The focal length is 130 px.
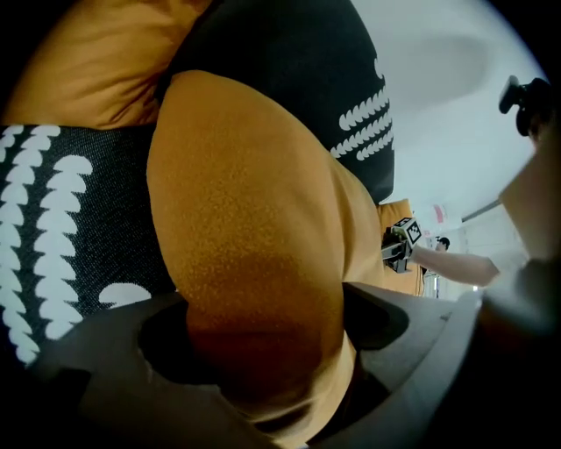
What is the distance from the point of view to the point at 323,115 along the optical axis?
211mm

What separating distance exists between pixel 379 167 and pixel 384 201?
408 millimetres

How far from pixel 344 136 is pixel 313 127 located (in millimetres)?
87

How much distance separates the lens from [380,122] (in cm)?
23.1

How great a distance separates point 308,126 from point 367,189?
443 millimetres

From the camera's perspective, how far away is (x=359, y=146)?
296mm

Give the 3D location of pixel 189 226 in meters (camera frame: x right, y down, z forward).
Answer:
(-0.049, 0.002, 0.063)

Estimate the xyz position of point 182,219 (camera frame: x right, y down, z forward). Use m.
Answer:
(-0.054, -0.002, 0.063)

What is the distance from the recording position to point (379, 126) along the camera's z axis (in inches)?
9.54

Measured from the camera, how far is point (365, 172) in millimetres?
401

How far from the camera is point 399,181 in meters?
0.596

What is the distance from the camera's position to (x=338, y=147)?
0.294m

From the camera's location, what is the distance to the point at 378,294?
0.063m

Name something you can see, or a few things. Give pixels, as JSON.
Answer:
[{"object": "orange pillow", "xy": [254, 246]}]
